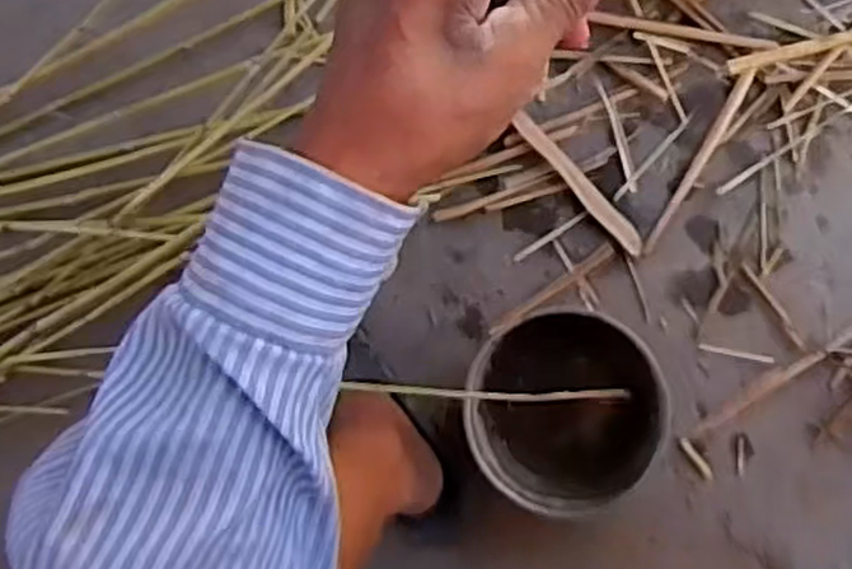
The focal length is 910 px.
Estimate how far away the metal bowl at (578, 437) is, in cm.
76.5
